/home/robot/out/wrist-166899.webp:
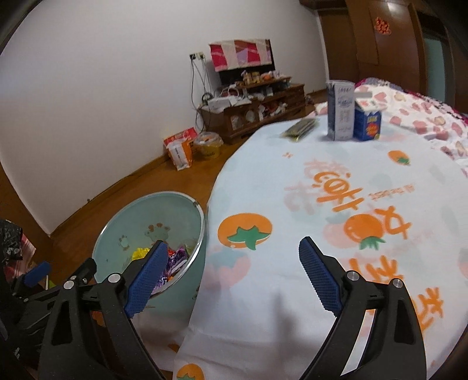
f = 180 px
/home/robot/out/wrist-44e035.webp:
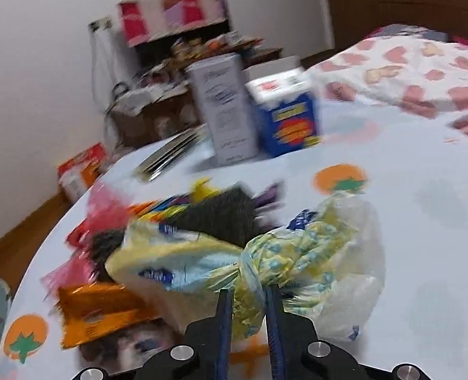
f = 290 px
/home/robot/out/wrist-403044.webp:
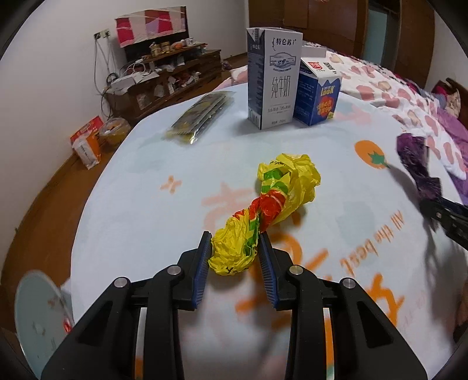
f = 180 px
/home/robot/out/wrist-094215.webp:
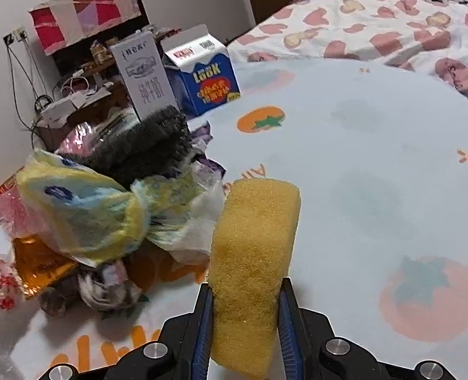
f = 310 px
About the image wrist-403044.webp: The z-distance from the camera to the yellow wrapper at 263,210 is 11.3 cm.
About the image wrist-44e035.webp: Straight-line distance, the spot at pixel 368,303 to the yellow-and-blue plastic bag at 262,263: 5.3 cm.
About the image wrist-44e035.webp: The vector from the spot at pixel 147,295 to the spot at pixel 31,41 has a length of 207.1 cm.
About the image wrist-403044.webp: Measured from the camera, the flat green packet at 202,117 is 21.7 cm away.
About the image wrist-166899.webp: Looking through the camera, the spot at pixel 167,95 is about 164.5 cm away.
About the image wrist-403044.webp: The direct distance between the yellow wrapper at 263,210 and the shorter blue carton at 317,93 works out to 18.2 cm.
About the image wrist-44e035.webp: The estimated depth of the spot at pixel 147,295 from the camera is 13.8 cm.
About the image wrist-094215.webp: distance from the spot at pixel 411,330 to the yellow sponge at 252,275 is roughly 8.4 cm
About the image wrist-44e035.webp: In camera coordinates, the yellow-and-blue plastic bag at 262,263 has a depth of 11.7 cm.
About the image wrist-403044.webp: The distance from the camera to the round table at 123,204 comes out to 15.2 cm.
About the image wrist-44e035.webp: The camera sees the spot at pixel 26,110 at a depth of 152.2 cm.
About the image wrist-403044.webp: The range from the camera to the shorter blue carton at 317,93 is 19.0 cm.
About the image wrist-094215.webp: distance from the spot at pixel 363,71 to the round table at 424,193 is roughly 25.0 cm
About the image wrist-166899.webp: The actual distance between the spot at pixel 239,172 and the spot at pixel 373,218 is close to 22.4 cm.
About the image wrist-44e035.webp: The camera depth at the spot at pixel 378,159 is 30.2 cm.
